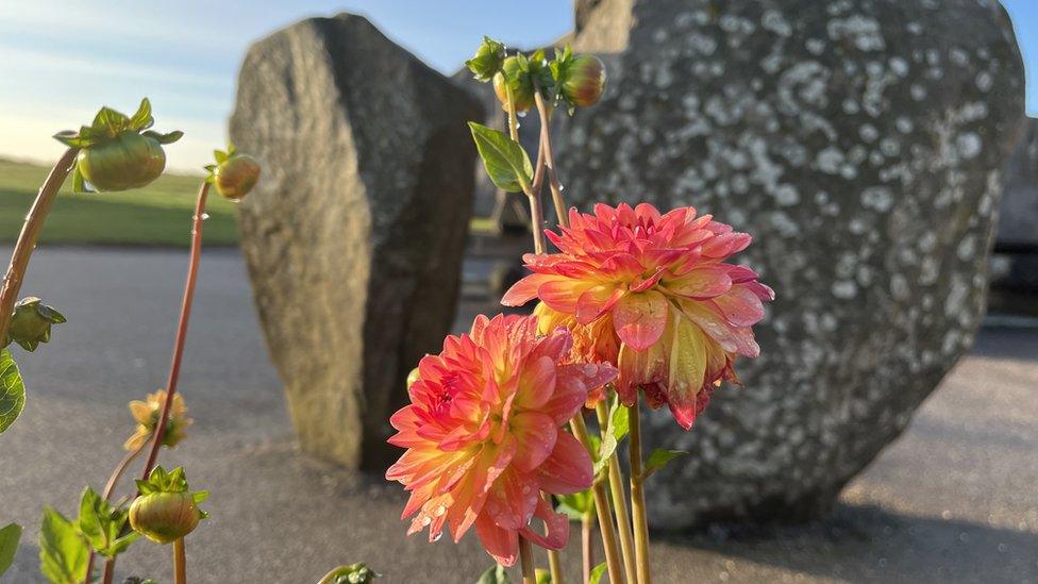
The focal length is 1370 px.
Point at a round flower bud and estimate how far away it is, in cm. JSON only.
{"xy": [122, 162], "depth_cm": 49.4}
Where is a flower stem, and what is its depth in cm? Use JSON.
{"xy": [181, 328], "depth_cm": 64.7}
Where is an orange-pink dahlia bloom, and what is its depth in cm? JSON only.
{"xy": [651, 299], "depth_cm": 51.4}
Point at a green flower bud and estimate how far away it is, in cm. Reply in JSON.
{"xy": [118, 150], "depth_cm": 49.5}
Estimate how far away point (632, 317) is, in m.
0.51
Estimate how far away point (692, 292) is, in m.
0.52
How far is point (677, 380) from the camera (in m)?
0.51
